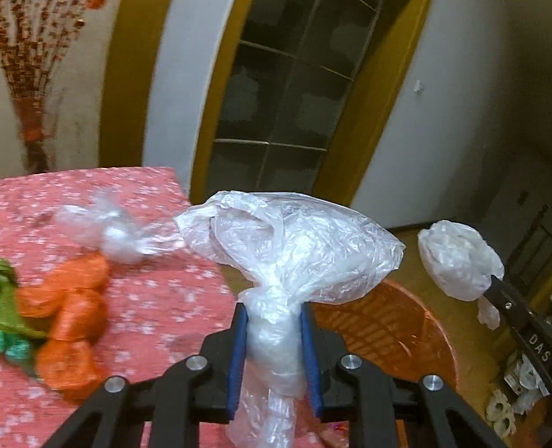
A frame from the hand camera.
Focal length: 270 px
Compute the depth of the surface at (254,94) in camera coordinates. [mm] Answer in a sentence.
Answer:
The estimated depth of the surface at (254,94) from the camera is 1244 mm.
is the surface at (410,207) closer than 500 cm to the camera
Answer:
Yes.
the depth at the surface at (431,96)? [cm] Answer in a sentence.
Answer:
The camera sees the surface at (431,96) at a depth of 149.5 cm.
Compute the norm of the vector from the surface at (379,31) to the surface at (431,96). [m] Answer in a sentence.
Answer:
A string stretched from the surface at (379,31) to the surface at (431,96) would measure 0.581 m.
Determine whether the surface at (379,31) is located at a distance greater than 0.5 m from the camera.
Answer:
Yes.
